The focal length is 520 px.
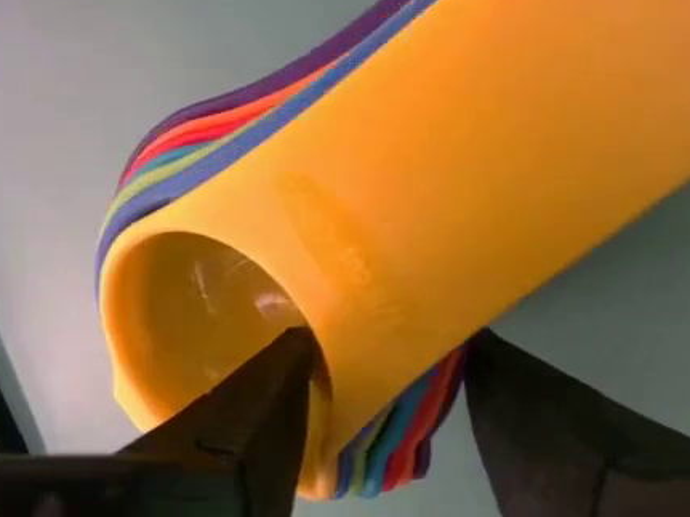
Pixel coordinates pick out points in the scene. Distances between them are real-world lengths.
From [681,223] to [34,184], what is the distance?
0.21 m

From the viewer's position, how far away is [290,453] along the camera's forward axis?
0.270 ft

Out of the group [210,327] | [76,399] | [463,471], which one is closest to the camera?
[210,327]

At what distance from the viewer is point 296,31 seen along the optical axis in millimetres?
129

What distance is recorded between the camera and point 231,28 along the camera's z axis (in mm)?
137

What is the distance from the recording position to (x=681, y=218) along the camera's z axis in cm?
10.8

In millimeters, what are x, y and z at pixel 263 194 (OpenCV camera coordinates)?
(-11, -8, 68)

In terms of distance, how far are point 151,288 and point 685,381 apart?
120 mm

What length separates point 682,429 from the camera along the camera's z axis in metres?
0.12

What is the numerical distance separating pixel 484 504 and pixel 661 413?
2.38 inches

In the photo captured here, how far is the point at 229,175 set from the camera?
69 millimetres

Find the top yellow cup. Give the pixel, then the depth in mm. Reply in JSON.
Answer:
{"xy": [465, 159], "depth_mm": 62}

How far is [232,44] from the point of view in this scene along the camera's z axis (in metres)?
0.14

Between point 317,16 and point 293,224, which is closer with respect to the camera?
point 293,224

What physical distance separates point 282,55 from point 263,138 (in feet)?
0.25

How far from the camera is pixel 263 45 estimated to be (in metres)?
0.13

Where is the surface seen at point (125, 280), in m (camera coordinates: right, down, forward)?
(-0.039, 0.004, 0.092)

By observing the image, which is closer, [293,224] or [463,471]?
[293,224]
